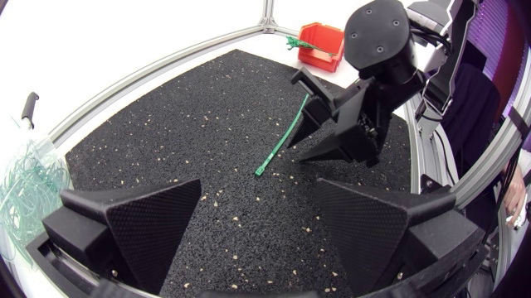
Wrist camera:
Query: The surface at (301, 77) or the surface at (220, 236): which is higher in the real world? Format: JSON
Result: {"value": "surface at (301, 77)"}
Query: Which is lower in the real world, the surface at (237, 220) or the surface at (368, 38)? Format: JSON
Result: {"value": "surface at (237, 220)"}
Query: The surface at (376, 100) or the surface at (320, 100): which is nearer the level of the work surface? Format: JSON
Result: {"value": "surface at (320, 100)"}
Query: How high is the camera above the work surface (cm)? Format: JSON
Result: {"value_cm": 22.7}
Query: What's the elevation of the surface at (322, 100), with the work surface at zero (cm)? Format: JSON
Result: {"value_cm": 11.3}
